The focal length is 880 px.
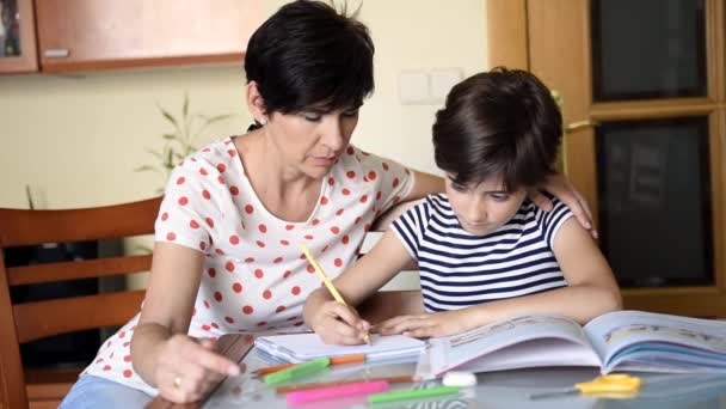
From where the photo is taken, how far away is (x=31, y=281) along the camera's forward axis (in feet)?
5.01

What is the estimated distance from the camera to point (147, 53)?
2742mm

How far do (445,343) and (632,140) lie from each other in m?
1.75

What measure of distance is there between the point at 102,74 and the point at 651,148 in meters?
1.90

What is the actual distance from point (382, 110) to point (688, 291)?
1067 mm

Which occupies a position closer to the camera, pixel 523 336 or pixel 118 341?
pixel 523 336

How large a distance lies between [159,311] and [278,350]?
23 cm

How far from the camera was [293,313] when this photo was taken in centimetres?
153

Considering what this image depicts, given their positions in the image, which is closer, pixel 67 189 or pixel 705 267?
pixel 705 267

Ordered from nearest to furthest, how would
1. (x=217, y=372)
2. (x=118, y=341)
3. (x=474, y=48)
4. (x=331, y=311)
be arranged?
1. (x=217, y=372)
2. (x=331, y=311)
3. (x=118, y=341)
4. (x=474, y=48)

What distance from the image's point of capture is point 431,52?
2.52 metres

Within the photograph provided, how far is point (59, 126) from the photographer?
3176 millimetres

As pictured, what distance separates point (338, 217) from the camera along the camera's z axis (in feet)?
5.16

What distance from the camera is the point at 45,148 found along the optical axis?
3184 millimetres

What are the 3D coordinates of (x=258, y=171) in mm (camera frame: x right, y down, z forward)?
(-180, -56, 1509)

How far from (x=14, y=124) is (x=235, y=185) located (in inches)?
79.9

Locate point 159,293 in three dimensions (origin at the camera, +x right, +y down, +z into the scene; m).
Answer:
(-0.29, 0.13, 1.25)

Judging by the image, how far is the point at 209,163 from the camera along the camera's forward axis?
4.77ft

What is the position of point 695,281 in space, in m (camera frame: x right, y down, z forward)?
(1.00, 0.23, 2.64)

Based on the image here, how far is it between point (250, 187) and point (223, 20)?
52.8 inches

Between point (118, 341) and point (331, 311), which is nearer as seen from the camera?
point (331, 311)

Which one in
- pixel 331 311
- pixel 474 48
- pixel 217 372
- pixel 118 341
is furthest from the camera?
pixel 474 48

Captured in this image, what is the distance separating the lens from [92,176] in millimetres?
3158
